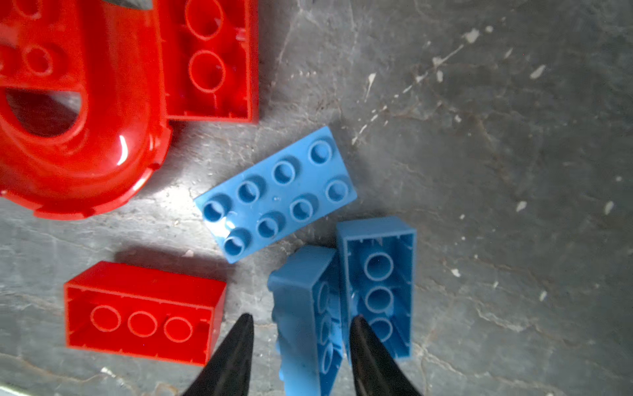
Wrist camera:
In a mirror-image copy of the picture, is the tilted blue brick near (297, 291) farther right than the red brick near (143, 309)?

no

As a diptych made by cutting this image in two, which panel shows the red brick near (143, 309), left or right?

left

